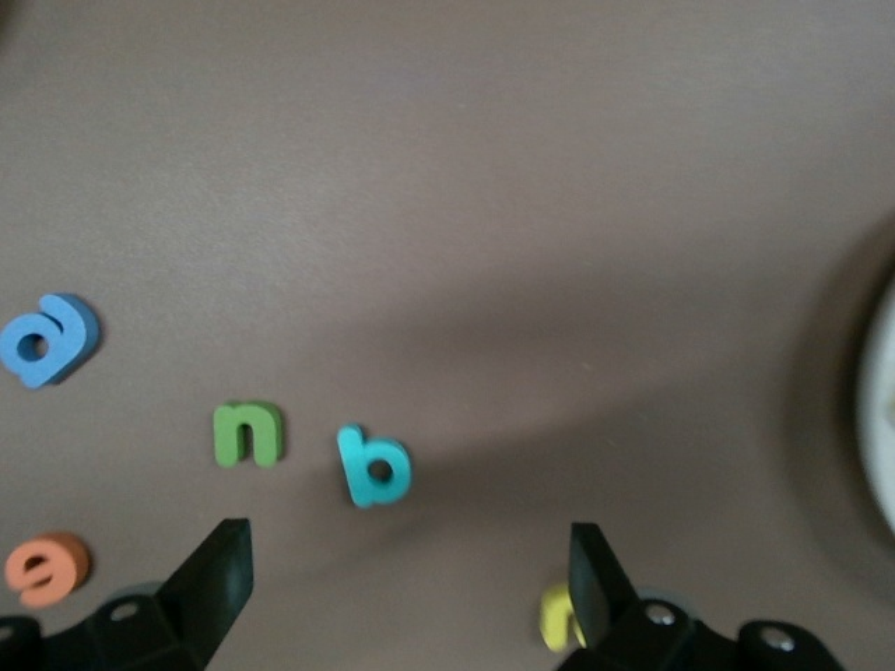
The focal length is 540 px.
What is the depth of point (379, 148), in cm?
20.3
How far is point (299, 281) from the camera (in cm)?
20.7
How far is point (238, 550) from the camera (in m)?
0.14
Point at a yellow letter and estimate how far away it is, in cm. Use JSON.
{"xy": [561, 615], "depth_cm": 22.1}
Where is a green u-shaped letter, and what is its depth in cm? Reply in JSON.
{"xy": [251, 434], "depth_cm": 21.0}
